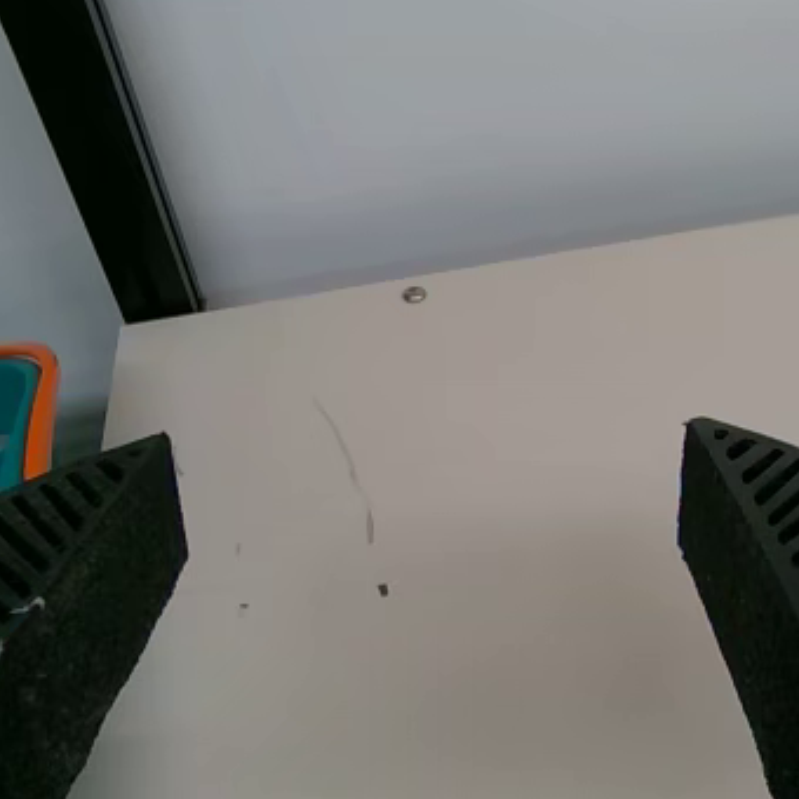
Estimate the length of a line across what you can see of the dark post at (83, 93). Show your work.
Real span ≈ 4.3 cm
Opposite edges: (39, 112), (126, 75)
Apparent span = √((126 − 39)² + (112 − 75)²) = 95 px
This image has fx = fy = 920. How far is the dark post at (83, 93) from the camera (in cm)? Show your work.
Distance from the camera = focal length × real span / apparent span = 920 × 4.3 / 95 = 41.6 cm
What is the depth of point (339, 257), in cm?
54.0
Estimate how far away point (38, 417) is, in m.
0.363
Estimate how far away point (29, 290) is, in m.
0.516
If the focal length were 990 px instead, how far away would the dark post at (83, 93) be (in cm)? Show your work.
Distance from the camera = focal length × real span / apparent span = 990 × 4.3 / 95 = 44.8 cm
